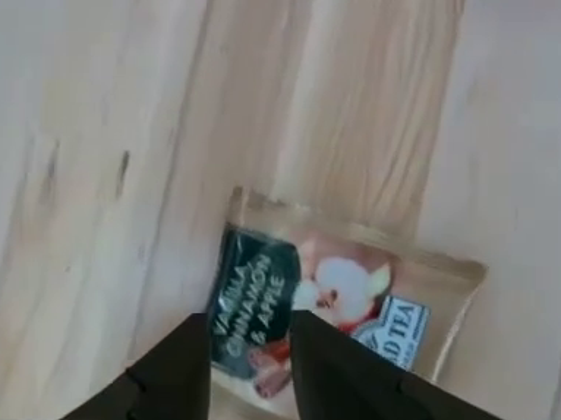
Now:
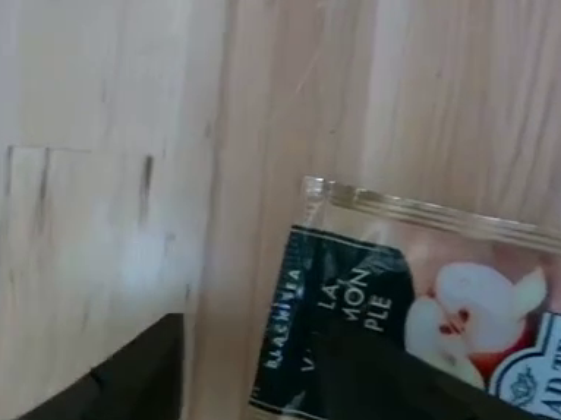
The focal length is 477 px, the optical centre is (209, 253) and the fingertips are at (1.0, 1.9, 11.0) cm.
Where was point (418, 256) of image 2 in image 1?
[306, 250]
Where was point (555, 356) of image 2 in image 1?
[391, 326]
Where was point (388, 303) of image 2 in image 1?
[282, 283]
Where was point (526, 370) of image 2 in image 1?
[371, 335]
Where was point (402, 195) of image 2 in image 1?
[301, 203]
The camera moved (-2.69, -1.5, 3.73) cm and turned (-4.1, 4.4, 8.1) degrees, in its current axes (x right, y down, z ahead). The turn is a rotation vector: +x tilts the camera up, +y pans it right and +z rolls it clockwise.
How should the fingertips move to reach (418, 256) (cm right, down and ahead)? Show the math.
Match in image 1: (306, 250)
Lens distortion: small
Without the rotation = (306, 250) rotated by (4.1, -4.4, -8.1) degrees = (265, 205)
Disparity in x = 265 - 418 = -153 px
Pixels from centre = 265 - 209 = 56 px
Depth = (focal length · move right - pixels from centre · move ahead) / disparity = (477 · (-2.69) - 56 · 3.73) / (-153) = (-1283.13 - 208.88) / (-153) = -1492.01 / (-153) = 9.8 cm
Right of the camera = (x - centre x) · depth / focal length = (418 - 209) · 9.8 / 477 = 4.3 cm
Down from the camera = (y - centre y) · depth / focal length = (256 - 253) · 9.8 / 477 = 0.1 cm
Offset = (right, down, depth) - fingertips = (4.3, 0.1, 9.8) - (1.0, 1.9, 11.0) = (3.3, -1.8, -1.2) cm
If I closed now, would that point be between the fingertips? no
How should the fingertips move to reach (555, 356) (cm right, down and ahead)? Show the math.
Match in image 1: (391, 326)
Lens distortion: small
Without the rotation = (391, 326) rotated by (4.1, -4.4, -8.1) degrees = (355, 267)
Disparity in x = 355 - 555 = -200 px
Pixels from centre = 355 - 209 = 146 px
Depth = (focal length · move right - pixels from centre · move ahead) / disparity = (477 · (-2.69) - 146 · 3.73) / (-200) = (-1283.13 - 544.58) / (-200) = -1827.71 / (-200) = 9.1 cm
Right of the camera = (x - centre x) · depth / focal length = (555 - 209) · 9.1 / 477 = 6.6 cm
Down from the camera = (y - centre y) · depth / focal length = (356 - 253) · 9.1 / 477 = 2.0 cm
Offset = (right, down, depth) - fingertips = (6.6, 2.0, 9.1) - (1.0, 1.9, 11.0) = (5.6, 0.1, -1.9) cm
If I closed now, would that point be between the fingertips? no
